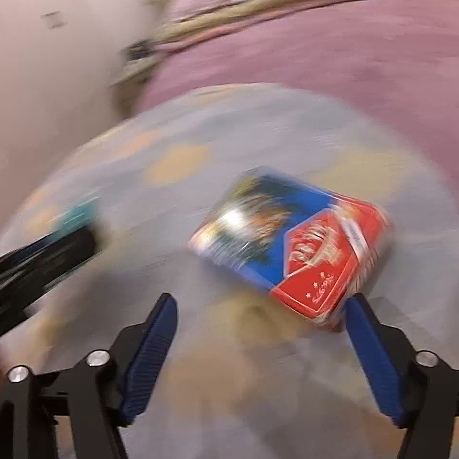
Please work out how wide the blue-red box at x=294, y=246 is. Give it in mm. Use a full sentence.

The width of the blue-red box at x=294, y=246 is 58 millimetres.

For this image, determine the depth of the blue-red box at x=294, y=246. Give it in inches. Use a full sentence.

The distance from the camera to the blue-red box at x=294, y=246 is 5.3 inches.

